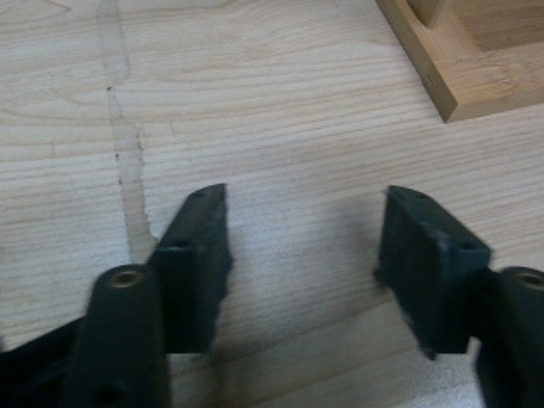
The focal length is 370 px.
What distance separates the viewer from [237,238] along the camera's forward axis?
109 mm

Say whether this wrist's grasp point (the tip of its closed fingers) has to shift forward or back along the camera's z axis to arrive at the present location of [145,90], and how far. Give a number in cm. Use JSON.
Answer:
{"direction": "forward", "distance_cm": 2.1}

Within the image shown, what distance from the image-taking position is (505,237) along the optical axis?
11.1 centimetres

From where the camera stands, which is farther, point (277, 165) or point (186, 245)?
point (277, 165)

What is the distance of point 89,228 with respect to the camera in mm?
110

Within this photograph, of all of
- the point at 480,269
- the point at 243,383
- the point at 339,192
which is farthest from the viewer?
the point at 339,192

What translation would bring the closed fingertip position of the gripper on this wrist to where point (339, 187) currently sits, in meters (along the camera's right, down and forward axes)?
(0.011, -0.012, 0.005)

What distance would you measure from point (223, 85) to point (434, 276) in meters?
0.100

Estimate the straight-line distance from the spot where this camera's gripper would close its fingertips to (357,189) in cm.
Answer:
2.1

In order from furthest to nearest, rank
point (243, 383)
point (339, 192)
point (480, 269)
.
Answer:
point (339, 192)
point (243, 383)
point (480, 269)

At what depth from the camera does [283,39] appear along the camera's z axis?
0.478 ft

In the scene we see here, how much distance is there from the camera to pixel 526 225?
113 millimetres

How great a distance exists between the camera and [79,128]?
0.126m

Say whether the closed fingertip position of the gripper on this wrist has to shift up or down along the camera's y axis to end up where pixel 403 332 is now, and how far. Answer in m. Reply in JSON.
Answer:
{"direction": "down", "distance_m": 0.028}

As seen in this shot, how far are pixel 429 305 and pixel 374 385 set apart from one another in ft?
0.109

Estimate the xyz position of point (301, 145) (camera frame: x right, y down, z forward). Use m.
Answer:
(0.010, -0.020, 0.124)

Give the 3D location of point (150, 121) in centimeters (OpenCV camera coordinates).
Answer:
(-4.2, -2.9, 12.8)

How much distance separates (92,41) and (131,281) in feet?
0.394

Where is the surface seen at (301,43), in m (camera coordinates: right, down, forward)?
(0.012, -0.064, 0.145)

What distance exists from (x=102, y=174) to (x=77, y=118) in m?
0.027

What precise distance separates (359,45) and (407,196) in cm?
8.5

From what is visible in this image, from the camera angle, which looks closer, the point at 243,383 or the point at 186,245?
the point at 186,245

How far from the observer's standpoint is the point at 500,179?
4.71 inches

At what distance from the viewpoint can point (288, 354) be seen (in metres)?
0.095

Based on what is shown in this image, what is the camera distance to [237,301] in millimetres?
101

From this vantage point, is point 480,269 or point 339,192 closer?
point 480,269

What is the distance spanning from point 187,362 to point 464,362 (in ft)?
0.235
